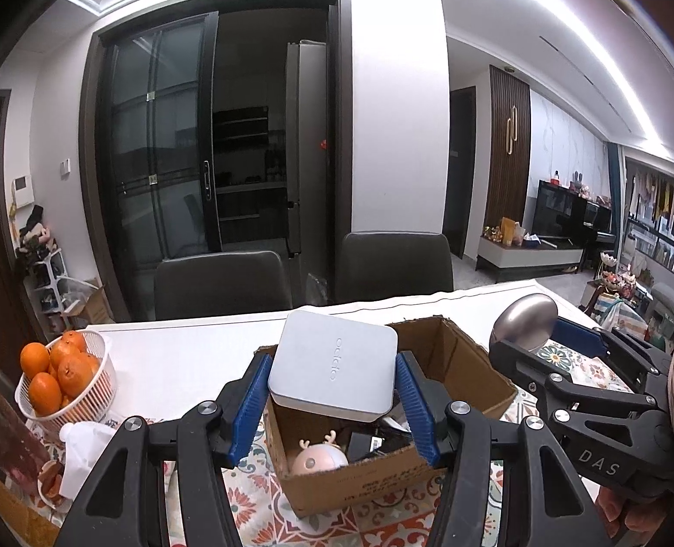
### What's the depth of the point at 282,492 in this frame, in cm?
23

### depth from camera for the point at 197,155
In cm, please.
117

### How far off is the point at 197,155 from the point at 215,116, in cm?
198

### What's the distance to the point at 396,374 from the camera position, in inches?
4

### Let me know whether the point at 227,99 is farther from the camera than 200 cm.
Yes.

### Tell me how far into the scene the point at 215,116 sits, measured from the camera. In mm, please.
2533

